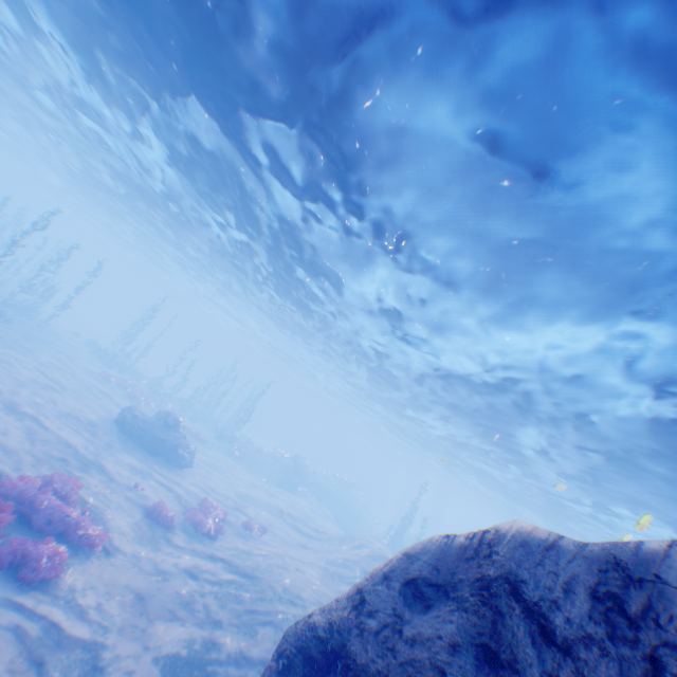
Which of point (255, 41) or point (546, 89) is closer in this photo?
point (546, 89)

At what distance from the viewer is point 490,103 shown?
6.53 meters

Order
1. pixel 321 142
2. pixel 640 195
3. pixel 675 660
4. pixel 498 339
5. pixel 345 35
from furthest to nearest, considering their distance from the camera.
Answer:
pixel 498 339, pixel 321 142, pixel 345 35, pixel 640 195, pixel 675 660

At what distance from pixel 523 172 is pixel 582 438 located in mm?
13570

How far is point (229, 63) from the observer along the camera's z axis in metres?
9.67

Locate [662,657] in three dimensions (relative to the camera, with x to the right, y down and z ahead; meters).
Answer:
(2.52, 2.48, 2.63)

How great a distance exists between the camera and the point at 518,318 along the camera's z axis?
1124 centimetres

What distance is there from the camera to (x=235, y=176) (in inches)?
579

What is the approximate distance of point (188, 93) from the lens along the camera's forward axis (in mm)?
11906

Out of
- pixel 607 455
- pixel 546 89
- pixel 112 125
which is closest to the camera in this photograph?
pixel 546 89

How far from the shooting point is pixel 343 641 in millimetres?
4793

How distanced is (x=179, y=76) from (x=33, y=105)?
2094 centimetres

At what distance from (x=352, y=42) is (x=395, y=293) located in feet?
29.6

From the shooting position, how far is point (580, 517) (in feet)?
86.0

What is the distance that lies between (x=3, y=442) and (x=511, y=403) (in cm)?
2030

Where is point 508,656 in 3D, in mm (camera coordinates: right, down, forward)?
(1654, 3096, 3297)

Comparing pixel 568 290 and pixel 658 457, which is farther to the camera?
pixel 658 457

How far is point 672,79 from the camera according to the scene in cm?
489

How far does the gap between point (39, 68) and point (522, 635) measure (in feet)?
92.6

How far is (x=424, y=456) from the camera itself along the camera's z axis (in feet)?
156

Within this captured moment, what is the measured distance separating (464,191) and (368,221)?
393 cm

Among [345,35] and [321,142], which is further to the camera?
[321,142]

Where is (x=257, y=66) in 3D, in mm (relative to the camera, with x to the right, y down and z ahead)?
(-2181, -7343, 9125)
